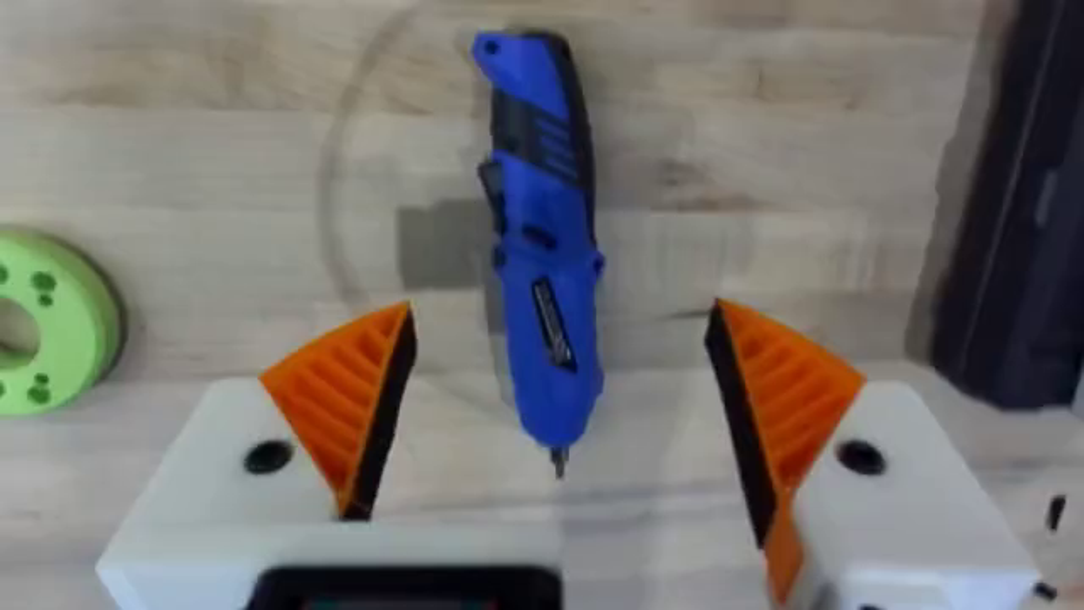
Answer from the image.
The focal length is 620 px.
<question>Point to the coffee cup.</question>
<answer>I'd need a view that shows the coffee cup, and this one doesn't.</answer>
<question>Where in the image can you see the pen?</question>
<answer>There isn't a pen in this view.</answer>
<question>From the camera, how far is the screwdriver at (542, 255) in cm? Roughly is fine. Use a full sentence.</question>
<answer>The distance from the camera to the screwdriver at (542, 255) is 29 cm.</answer>
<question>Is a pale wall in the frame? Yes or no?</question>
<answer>No.</answer>
